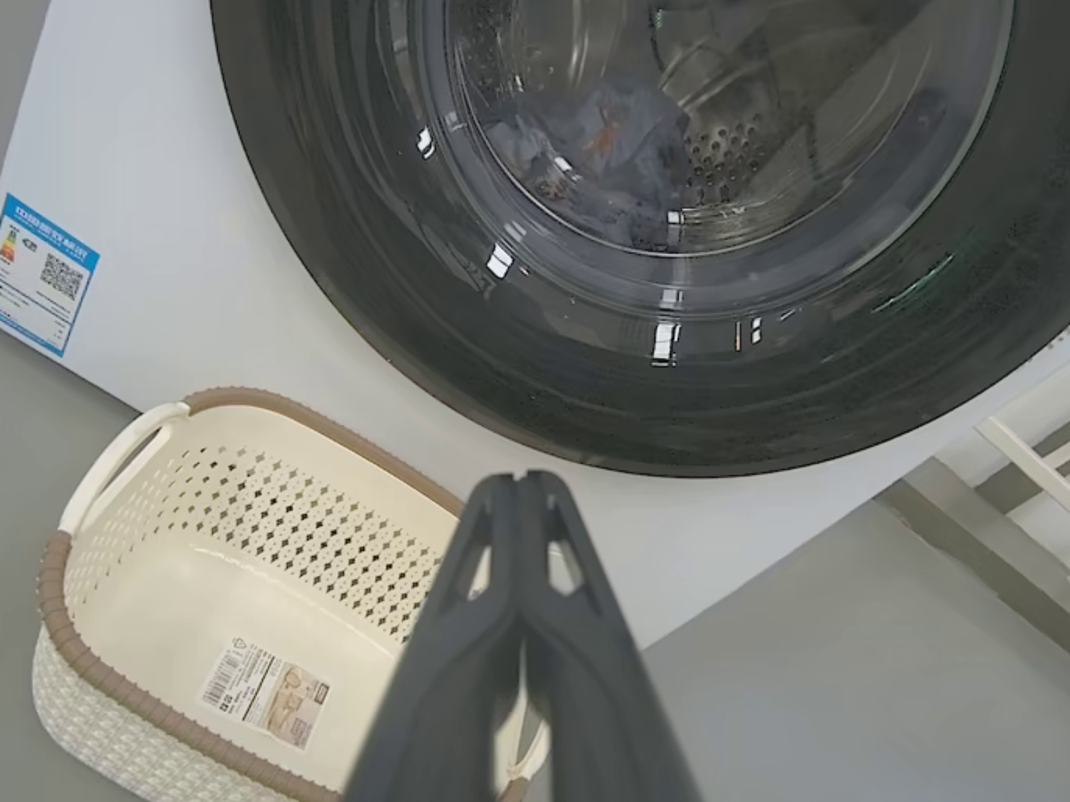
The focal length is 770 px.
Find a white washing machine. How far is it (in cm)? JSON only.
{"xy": [734, 105], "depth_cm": 41.7}
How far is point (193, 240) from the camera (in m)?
0.471
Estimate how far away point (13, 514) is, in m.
0.489
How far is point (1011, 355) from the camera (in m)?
0.395
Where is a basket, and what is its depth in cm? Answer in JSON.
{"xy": [249, 544], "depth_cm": 55.2}
